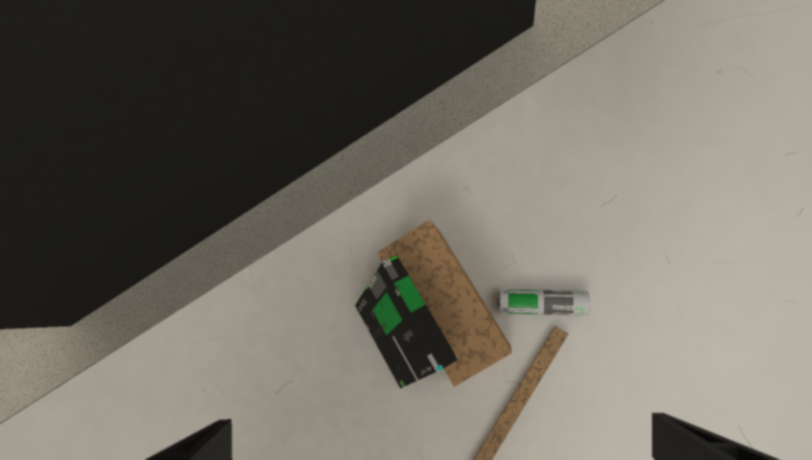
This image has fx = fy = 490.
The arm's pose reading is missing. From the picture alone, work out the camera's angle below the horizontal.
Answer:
76 degrees
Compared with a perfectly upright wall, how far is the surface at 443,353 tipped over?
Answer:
59 degrees
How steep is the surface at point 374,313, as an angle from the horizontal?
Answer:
59 degrees
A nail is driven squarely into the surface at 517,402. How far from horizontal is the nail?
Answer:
89 degrees
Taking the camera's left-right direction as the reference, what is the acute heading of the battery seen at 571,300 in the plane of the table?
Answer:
1 degree
